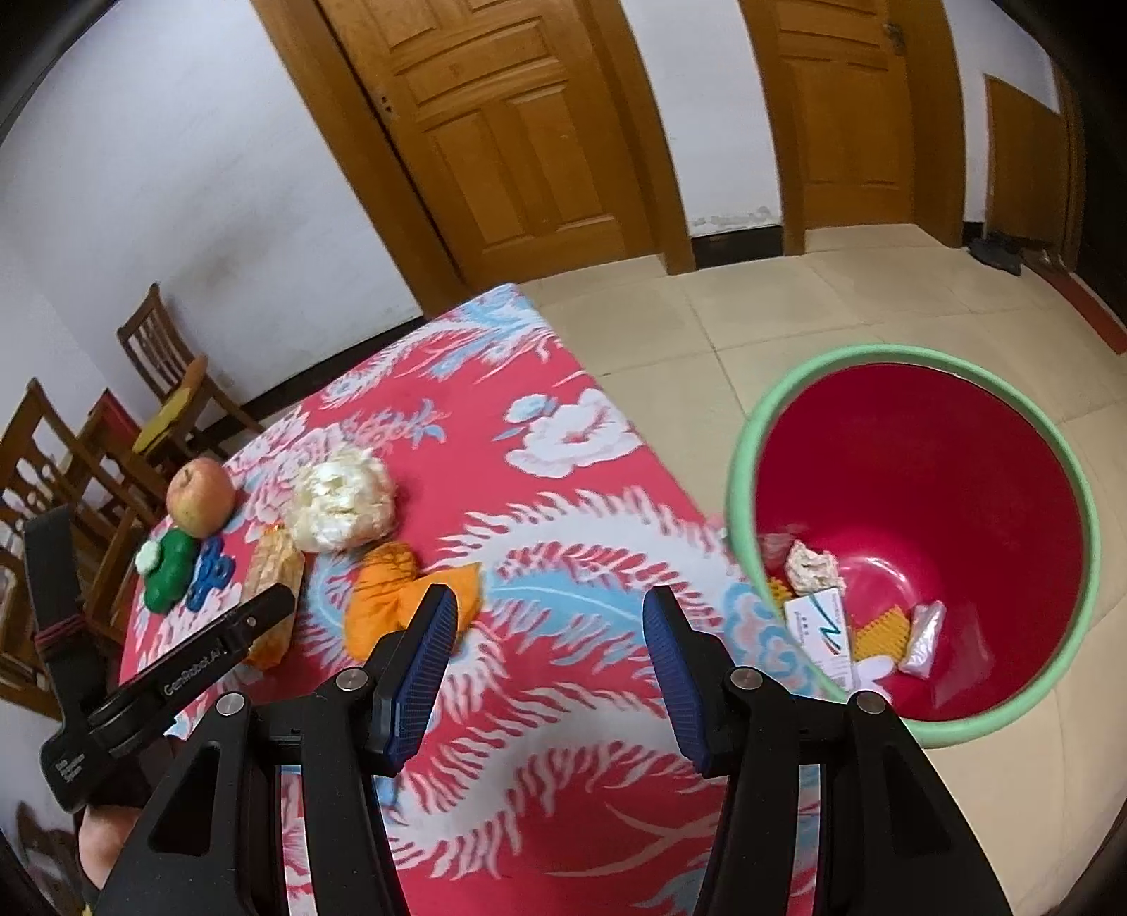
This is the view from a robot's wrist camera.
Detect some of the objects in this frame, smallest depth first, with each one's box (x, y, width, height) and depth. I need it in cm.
1. orange cloth: [343, 541, 139, 121], 18.2 cm
2. crumpled white plastic bag: [284, 445, 111, 107], 20.4 cm
3. blue plastic toy: [185, 535, 50, 78], 27.0 cm
4. apple: [166, 457, 69, 83], 27.6 cm
5. yellow sponge: [853, 606, 58, 56], 30.6 cm
6. yellow sponge: [768, 577, 27, 37], 33.6 cm
7. clear plastic packet: [758, 524, 48, 49], 34.7 cm
8. crumpled white paper: [785, 539, 60, 57], 35.4 cm

